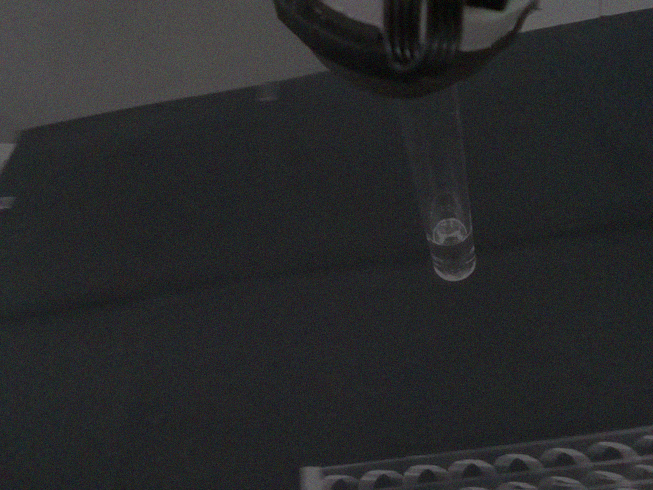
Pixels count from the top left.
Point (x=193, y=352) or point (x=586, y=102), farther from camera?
Point (x=586, y=102).
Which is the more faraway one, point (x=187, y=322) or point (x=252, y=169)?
Point (x=252, y=169).
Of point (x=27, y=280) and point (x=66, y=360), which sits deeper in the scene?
Point (x=27, y=280).
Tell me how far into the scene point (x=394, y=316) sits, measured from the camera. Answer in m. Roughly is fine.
~0.50 meters.
